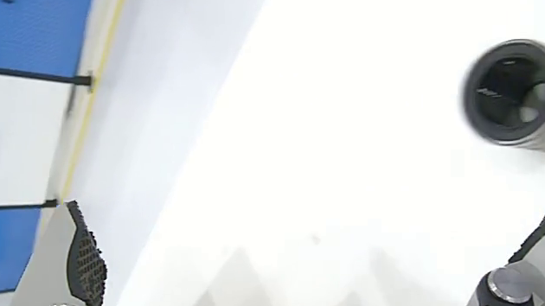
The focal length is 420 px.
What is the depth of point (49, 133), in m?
3.19
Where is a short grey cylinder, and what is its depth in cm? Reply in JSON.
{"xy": [526, 96], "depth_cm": 25.5}
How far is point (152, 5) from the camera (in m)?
2.37
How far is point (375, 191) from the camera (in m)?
0.34
